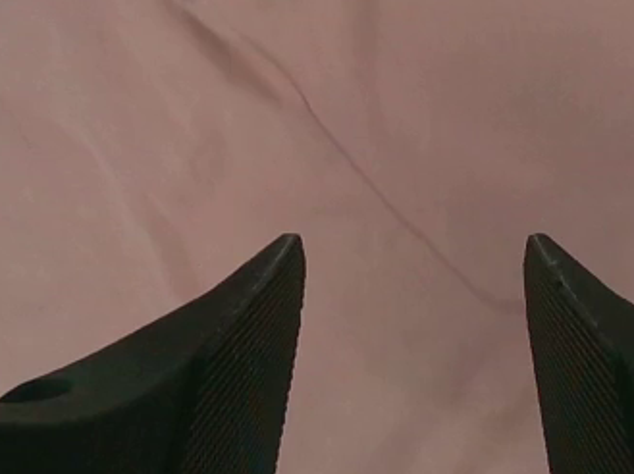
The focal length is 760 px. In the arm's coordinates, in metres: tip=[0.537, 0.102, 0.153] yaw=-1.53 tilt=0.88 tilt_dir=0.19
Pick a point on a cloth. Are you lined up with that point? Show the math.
Cloth: pixel (64, 114)
Spot straight below the gripper: (482, 202)
Offset right in the picture ~ -0.174 m
Offset up in the picture ~ 0.033 m
Picture right, in the arm's axes = (cos(yaw), sin(yaw)) = (cos(-1.53), sin(-1.53)) = (0.041, -0.999)
Picture up, in the arm's axes = (-sin(yaw), cos(yaw)) = (0.999, 0.041)
Move = offset right * picture right + offset up * picture up = -0.174 * (0.041, -0.999) + 0.033 * (0.999, 0.041) = (0.026, 0.175) m
New position = tip + move = (0.537, 0.102) + (0.026, 0.175) = (0.563, 0.277) m
Distance to move = sqrt(0.026**2 + 0.175**2) = 0.177 m
Lined up (within 0.02 m)? 0.177 >= 0.02, so no
